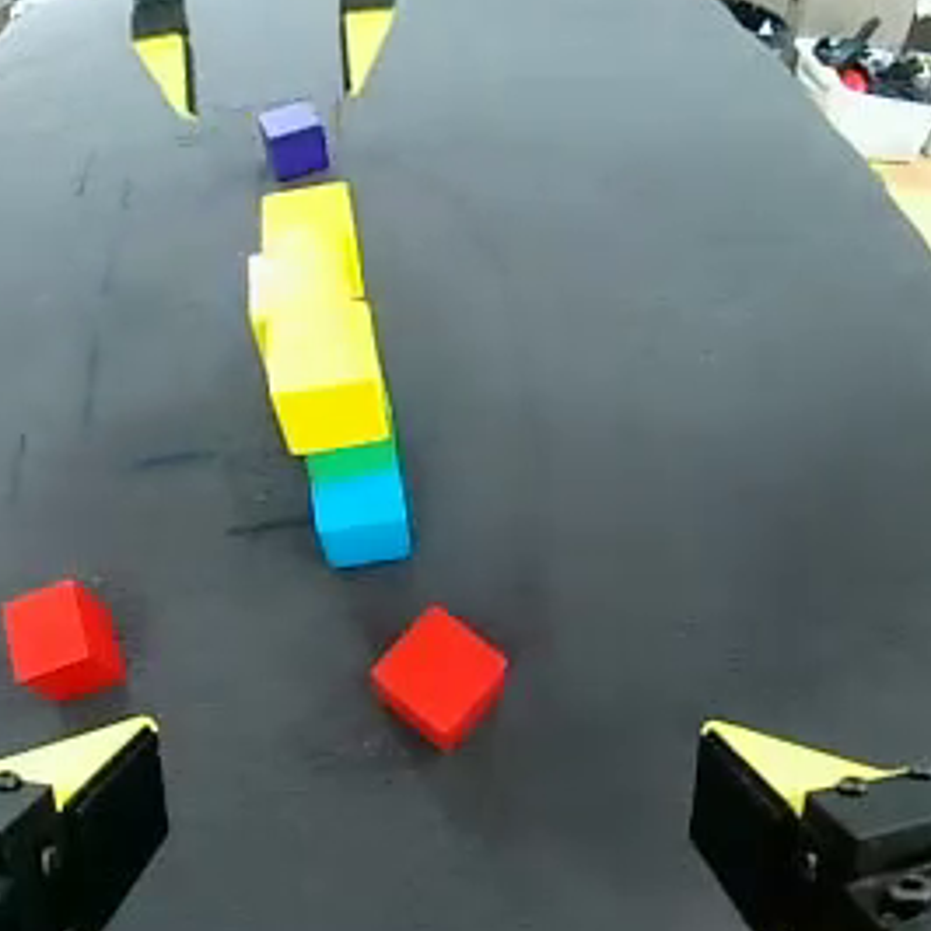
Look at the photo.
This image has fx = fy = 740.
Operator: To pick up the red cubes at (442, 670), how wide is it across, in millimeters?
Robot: 34 millimeters or so.
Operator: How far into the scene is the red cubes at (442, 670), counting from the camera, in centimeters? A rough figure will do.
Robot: 21 centimeters.
